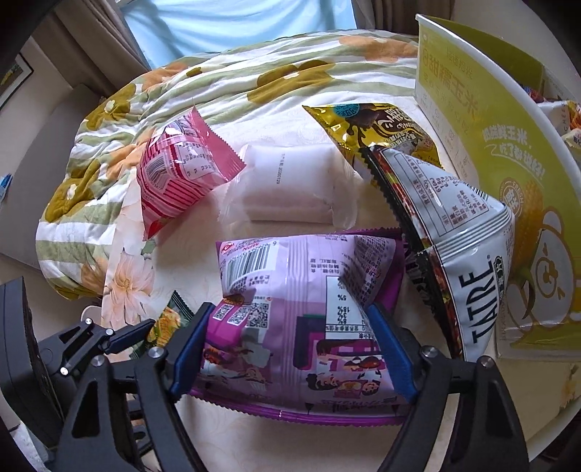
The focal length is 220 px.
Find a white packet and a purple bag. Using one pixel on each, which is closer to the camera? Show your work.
White packet: pixel (309, 184), depth ≈ 15.5 cm
Purple bag: pixel (291, 349), depth ≈ 8.7 cm
Depths: 8.7 < 15.5
Answer: purple bag
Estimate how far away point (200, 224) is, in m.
0.202
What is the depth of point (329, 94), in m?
0.462
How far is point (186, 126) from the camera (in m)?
0.177
